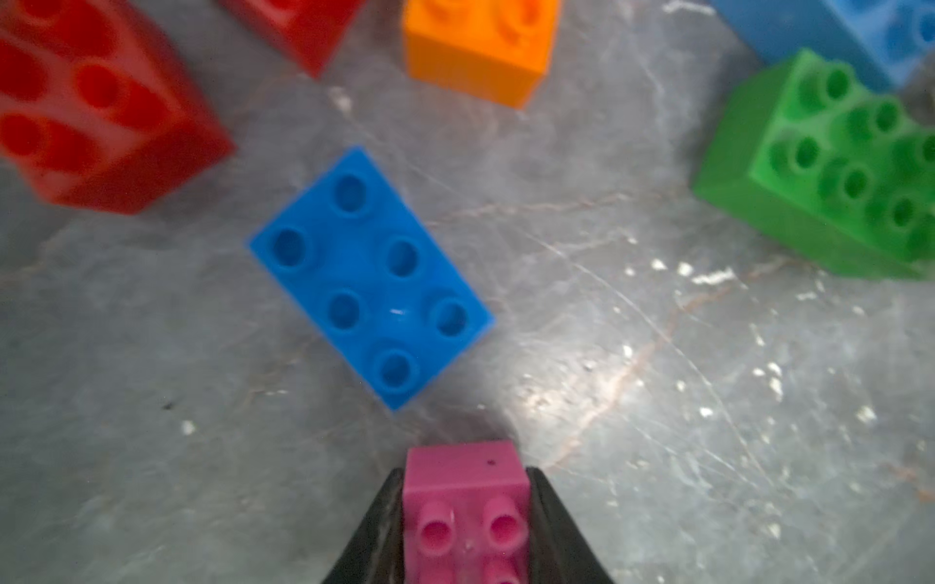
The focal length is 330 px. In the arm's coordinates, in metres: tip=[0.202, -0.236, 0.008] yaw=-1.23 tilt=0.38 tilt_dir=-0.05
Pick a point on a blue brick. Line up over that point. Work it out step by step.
Blue brick: at (368, 276)
Where the gripper would land: (463, 480)
Offset right in the picture ≈ -0.022 m
Offset up in the picture ≈ 0.057 m
Picture right, in the arm's axes = (cos(yaw), sin(yaw)) = (cos(-1.23), sin(-1.23)) = (0.334, -0.942)
Picture up, in the arm's axes = (-sin(yaw), cos(yaw)) = (0.942, 0.334)
Move = offset right * picture right + offset up * picture up = -0.022 * (0.334, -0.942) + 0.057 * (0.942, 0.334) = (0.046, 0.040) m
New position = tip + move = (0.202, -0.236) + (0.046, 0.040) = (0.248, -0.196) m
Distance to move = sqrt(0.046^2 + 0.040^2) = 0.061 m
Lined up already (within 0.02 m)? 0.061 >= 0.02, so no
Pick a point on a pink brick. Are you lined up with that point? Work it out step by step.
Pink brick: at (466, 463)
Where the gripper would land: (463, 480)
Offset right in the picture ≈ 0.000 m
Offset up in the picture ≈ 0.009 m
Picture right, in the arm's axes = (cos(yaw), sin(yaw)) = (cos(-1.23), sin(-1.23)) = (0.334, -0.942)
Picture up, in the arm's axes = (-sin(yaw), cos(yaw)) = (0.942, 0.334)
Move = offset right * picture right + offset up * picture up = 0.000 * (0.334, -0.942) + 0.009 * (0.942, 0.334) = (0.008, 0.003) m
New position = tip + move = (0.202, -0.236) + (0.008, 0.003) = (0.210, -0.233) m
Distance to move = sqrt(0.008^2 + 0.003^2) = 0.009 m
Lined up (within 0.02 m)? 0.009 < 0.02, so yes
